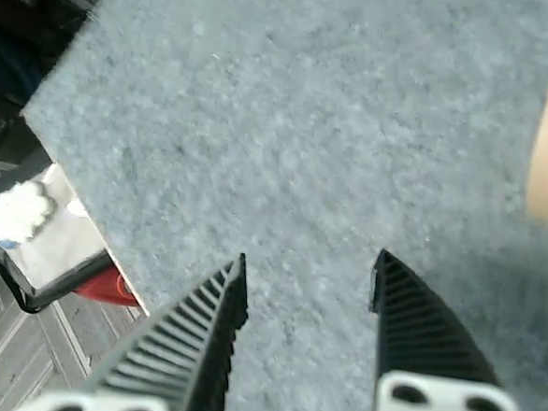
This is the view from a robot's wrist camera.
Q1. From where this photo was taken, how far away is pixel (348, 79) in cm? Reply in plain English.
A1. In this image, the depth of pixel (348, 79) is roughly 19.7 cm.

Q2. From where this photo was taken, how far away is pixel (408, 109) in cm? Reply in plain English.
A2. In this image, the depth of pixel (408, 109) is roughly 17.9 cm.

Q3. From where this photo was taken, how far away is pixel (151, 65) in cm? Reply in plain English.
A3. In this image, the depth of pixel (151, 65) is roughly 27.0 cm.

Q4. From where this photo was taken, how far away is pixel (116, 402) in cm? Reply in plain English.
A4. In this image, the depth of pixel (116, 402) is roughly 7.4 cm.

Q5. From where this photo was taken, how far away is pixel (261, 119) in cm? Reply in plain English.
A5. In this image, the depth of pixel (261, 119) is roughly 21.8 cm.

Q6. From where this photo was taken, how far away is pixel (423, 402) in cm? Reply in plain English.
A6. In this image, the depth of pixel (423, 402) is roughly 7.5 cm.

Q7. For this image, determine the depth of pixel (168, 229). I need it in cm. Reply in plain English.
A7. Seen from the camera, pixel (168, 229) lies at a depth of 23.4 cm.

